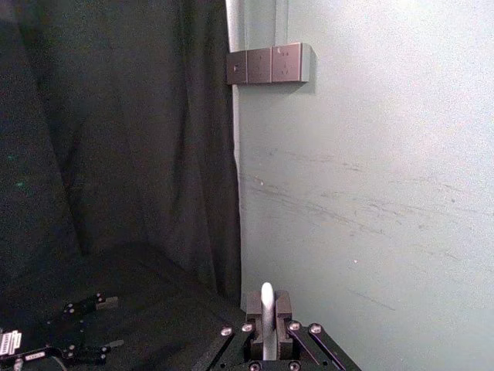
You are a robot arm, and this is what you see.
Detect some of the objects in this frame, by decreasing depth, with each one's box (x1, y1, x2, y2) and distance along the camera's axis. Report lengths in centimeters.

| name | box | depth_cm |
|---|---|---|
| black curtain | [0, 0, 240, 304] | 80.9 |
| wall power socket | [227, 43, 312, 84] | 72.3 |

